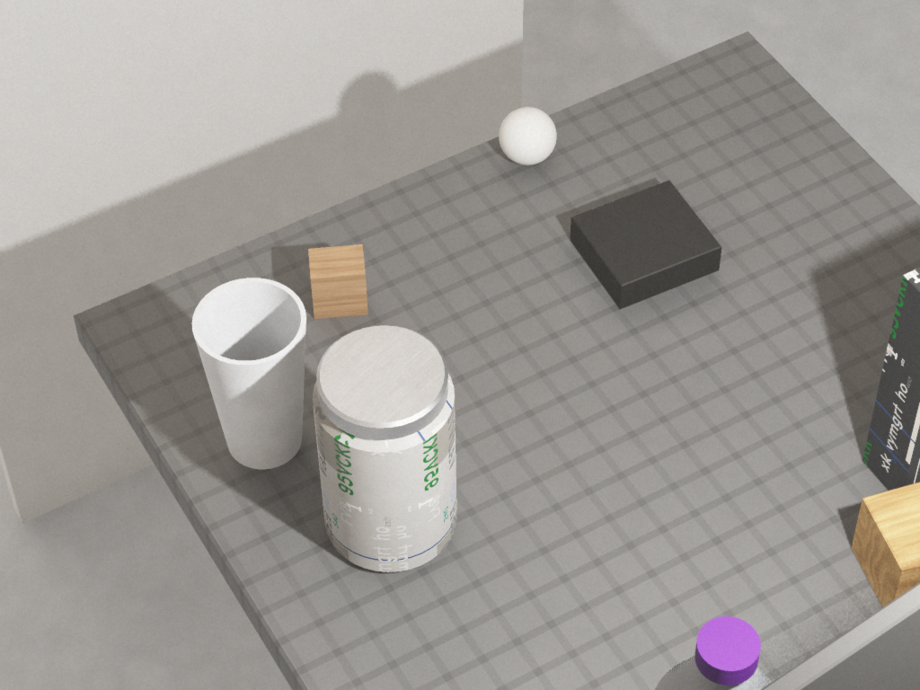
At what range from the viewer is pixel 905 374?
126.4cm

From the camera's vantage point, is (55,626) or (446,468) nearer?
(446,468)

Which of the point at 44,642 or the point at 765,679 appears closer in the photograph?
the point at 765,679

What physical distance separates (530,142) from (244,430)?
311mm

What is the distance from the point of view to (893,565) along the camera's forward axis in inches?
49.32

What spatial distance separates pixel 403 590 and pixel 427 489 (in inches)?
3.22

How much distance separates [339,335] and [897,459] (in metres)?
0.367

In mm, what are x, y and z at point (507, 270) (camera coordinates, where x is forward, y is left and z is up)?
(1459, -31, 49)

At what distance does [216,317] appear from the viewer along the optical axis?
4.295 ft

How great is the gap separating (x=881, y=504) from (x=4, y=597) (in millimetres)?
1047

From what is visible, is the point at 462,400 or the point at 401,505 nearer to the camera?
the point at 401,505

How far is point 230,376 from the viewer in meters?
1.275

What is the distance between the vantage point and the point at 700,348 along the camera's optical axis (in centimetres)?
141.5

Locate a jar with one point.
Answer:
(386, 447)

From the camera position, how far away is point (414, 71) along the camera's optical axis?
1.960 metres

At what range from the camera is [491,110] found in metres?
2.053

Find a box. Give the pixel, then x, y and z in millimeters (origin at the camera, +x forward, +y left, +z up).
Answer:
[645, 243], at (1441, -122, 66)

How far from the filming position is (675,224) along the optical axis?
1452 mm

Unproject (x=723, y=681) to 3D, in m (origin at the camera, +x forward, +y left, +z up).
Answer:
(1.027, -0.124, -0.158)
